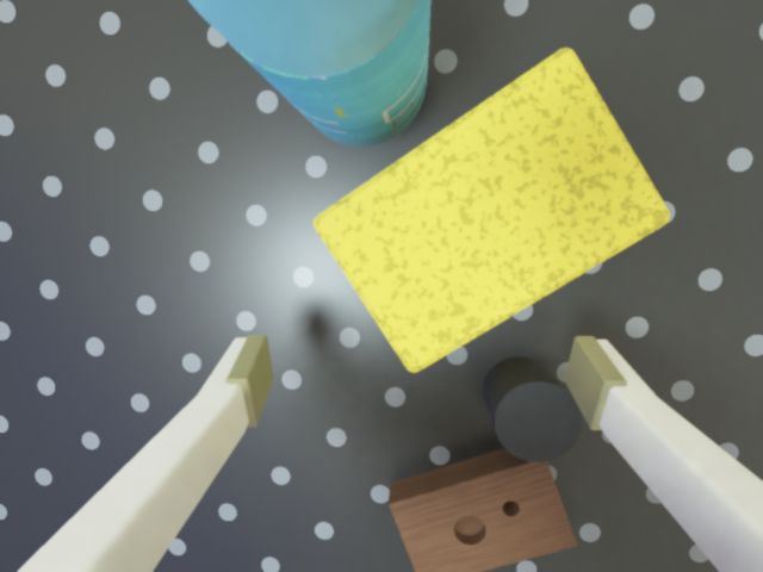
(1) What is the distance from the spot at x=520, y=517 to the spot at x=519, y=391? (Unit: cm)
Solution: 6
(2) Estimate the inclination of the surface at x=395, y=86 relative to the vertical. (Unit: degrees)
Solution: 0
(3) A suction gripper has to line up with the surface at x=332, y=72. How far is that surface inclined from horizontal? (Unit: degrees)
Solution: 89
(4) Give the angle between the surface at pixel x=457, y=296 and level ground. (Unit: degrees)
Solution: 0
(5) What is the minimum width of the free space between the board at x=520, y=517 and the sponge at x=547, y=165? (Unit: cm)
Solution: 6
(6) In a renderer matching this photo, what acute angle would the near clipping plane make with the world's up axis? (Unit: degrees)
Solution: 81
